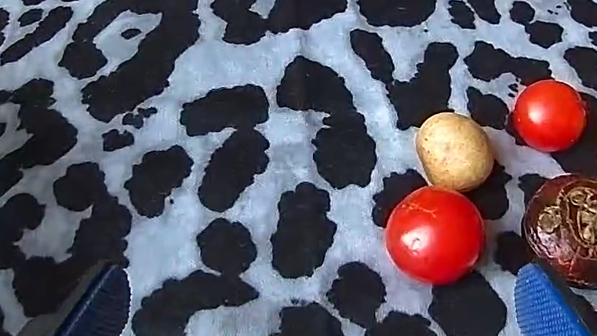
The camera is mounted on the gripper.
If the robot visits the dark brown fruit @ column 578, row 223 first and then the red tomato @ column 434, row 233, which way does it travel between them, right or left?
=> left
If the dark brown fruit @ column 578, row 223 and the tan round fruit @ column 456, row 155 were both pushed rightward across the camera's view, which of the dark brown fruit @ column 578, row 223 or the tan round fruit @ column 456, row 155 would be in the lead?
=> the dark brown fruit
If you cropped rows off the bottom of the photo one at a time, which of the dark brown fruit @ column 578, row 223 or the tan round fruit @ column 456, row 155 would disappear first?
=> the dark brown fruit
Does the left half of the photo contain less or more of the tan round fruit @ column 456, row 155 than the right half?
=> less
